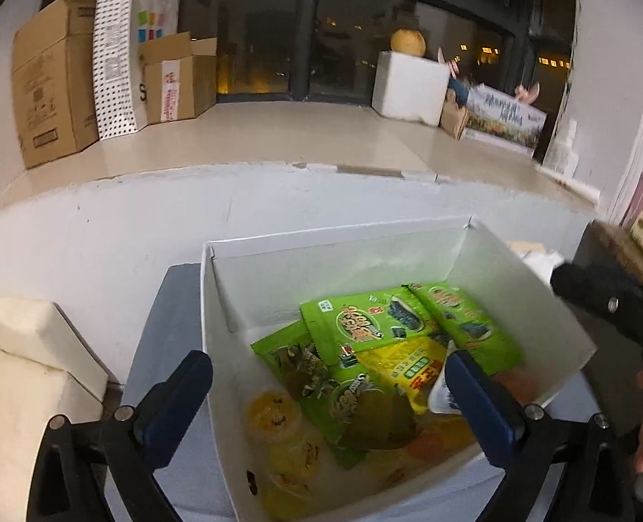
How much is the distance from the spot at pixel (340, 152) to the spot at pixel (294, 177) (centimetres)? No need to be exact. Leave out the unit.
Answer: 9
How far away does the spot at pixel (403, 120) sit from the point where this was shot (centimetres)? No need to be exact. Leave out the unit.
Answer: 64
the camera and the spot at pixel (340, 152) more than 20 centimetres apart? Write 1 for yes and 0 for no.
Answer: 1
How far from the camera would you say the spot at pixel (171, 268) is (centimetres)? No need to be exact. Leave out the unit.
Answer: 36
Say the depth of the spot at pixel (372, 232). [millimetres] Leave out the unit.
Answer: 257
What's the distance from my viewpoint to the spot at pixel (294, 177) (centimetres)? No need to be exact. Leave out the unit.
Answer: 34
